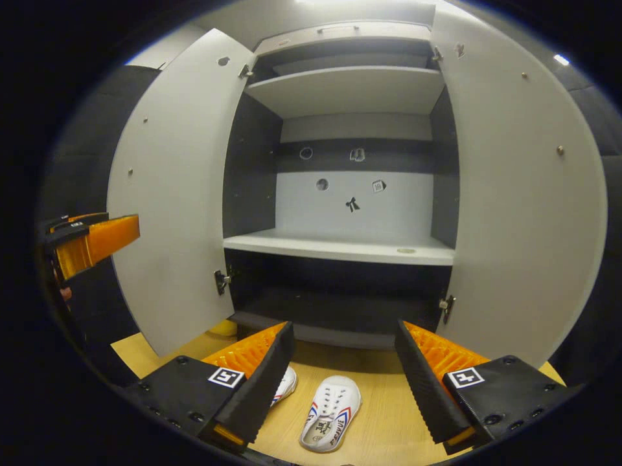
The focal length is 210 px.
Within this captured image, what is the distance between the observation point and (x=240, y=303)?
45.9 centimetres

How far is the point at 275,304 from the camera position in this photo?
496mm

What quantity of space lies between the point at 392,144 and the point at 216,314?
2.139ft

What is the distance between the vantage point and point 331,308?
48.0 cm

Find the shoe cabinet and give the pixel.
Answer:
(345,246)

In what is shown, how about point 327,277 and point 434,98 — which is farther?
point 327,277

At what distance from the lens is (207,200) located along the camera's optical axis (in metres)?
0.36

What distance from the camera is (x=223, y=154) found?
15.14 inches

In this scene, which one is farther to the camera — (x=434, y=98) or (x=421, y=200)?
(x=421, y=200)

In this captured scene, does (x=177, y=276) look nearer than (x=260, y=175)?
Yes

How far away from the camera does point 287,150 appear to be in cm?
60.0

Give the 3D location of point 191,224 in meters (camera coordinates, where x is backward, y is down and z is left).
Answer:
(-0.333, -0.019, 0.219)

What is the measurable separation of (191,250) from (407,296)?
564 mm

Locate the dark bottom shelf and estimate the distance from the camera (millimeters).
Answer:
[332, 310], 465 millimeters

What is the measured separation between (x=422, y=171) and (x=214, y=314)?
0.65m

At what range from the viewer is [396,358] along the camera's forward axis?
0.38 meters

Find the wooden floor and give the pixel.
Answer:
[378,427]

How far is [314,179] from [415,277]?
453mm

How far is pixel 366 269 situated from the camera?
592 millimetres

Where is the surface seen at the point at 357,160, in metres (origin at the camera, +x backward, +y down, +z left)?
(-0.547, -0.237, -0.127)
